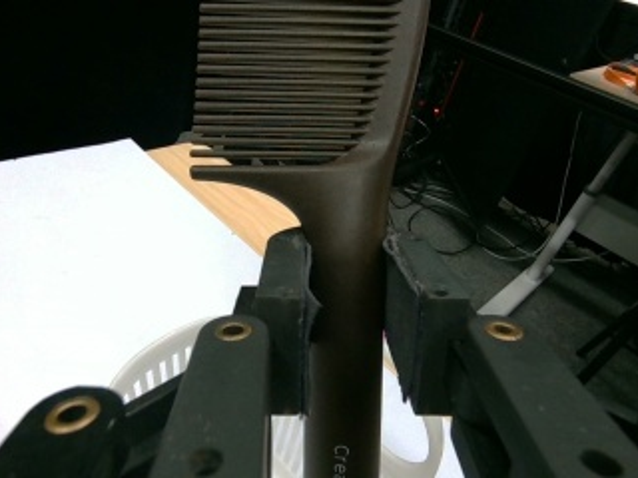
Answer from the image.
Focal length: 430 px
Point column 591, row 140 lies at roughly 1.4 m from the camera.
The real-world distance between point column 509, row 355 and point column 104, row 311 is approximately 0.3 m.
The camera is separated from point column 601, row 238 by 1.4 m.
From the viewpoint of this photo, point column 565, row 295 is 1.5 m away.
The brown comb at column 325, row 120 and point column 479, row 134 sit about 1.6 m from each other.
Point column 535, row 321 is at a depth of 1.4 m.
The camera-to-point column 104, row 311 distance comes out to 0.3 m.
